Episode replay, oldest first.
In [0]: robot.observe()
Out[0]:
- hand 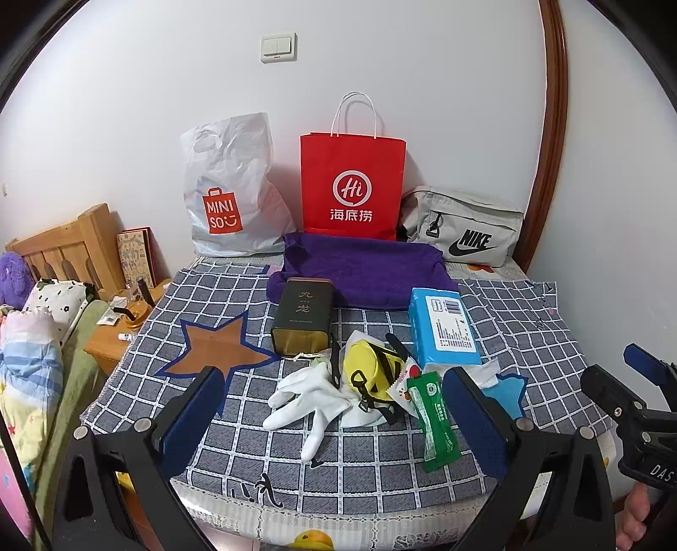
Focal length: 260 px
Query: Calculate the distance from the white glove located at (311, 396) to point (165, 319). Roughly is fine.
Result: approximately 32 cm
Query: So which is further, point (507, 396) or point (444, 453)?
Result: point (507, 396)
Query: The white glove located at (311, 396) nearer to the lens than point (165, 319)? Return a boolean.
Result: true
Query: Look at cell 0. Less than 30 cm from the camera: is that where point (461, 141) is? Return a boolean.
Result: false
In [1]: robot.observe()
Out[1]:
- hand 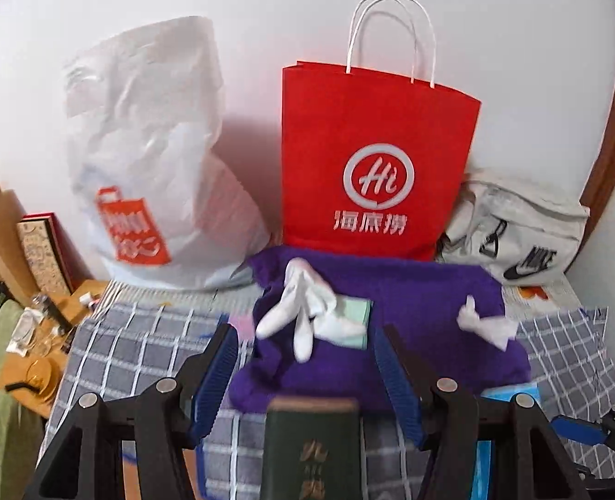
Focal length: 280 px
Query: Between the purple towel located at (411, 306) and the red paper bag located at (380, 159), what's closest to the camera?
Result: the red paper bag
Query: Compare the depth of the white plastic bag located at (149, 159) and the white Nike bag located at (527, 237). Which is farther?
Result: the white Nike bag
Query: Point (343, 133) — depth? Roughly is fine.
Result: approximately 29 cm
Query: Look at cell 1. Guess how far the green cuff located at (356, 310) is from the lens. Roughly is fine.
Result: approximately 35 cm
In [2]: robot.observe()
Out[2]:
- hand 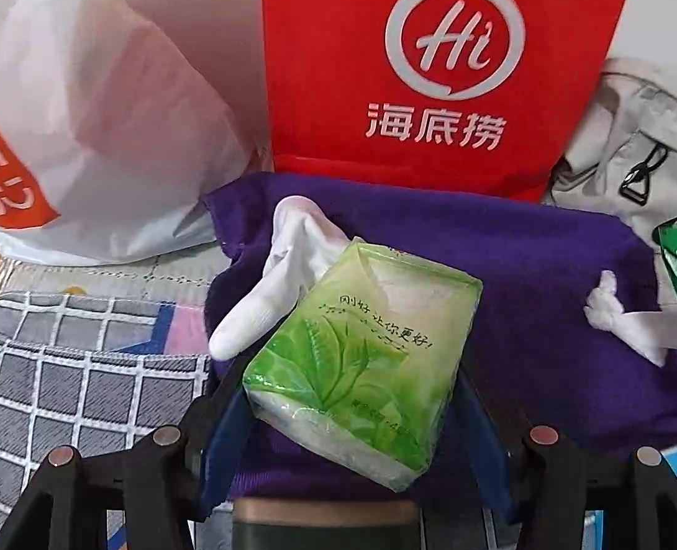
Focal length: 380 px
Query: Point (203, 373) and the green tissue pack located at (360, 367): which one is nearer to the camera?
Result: the green tissue pack located at (360, 367)
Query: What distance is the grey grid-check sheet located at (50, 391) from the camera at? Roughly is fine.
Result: approximately 20 cm
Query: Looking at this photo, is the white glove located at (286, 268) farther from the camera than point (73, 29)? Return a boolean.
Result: true
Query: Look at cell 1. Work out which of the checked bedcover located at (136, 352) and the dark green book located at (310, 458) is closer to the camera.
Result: the dark green book
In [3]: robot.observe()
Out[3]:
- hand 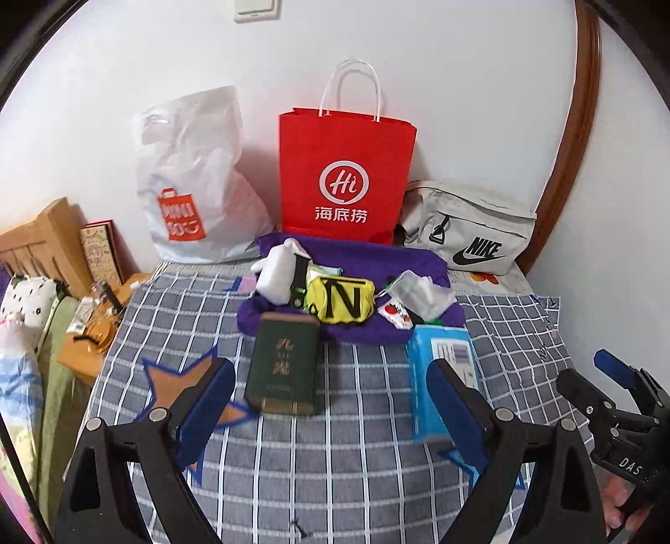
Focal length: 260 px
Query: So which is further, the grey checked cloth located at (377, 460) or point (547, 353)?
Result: point (547, 353)
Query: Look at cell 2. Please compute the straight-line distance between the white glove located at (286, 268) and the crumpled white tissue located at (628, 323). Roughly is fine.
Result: approximately 26 cm
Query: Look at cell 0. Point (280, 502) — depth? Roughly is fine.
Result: approximately 21 cm
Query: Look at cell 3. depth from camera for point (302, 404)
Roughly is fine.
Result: approximately 26 cm
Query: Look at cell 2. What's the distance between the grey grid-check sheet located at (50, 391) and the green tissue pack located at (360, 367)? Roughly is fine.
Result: approximately 24 cm
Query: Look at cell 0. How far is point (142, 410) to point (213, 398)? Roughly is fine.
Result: approximately 31 cm
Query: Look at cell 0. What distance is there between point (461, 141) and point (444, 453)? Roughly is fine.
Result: approximately 72 cm
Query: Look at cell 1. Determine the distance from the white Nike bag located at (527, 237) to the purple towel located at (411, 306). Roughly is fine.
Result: approximately 23 cm
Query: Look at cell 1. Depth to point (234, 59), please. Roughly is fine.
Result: approximately 32 cm
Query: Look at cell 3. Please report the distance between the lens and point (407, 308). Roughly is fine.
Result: approximately 42 cm
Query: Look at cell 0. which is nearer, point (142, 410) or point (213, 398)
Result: point (213, 398)
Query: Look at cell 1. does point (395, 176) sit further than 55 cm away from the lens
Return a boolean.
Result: false
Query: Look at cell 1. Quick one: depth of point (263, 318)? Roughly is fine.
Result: approximately 28 cm
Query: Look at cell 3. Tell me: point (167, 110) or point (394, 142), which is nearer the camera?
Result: point (167, 110)
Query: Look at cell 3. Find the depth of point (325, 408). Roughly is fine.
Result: approximately 31 cm
